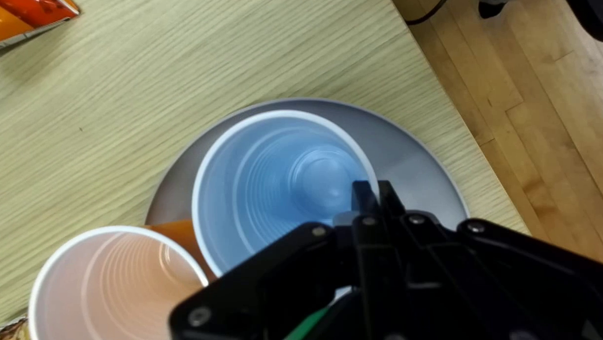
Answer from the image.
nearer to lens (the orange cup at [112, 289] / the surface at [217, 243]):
surface at [217, 243]
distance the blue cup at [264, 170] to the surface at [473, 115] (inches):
34.5
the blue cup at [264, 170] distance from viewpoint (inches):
9.4
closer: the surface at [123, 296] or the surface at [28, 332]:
surface at [123, 296]
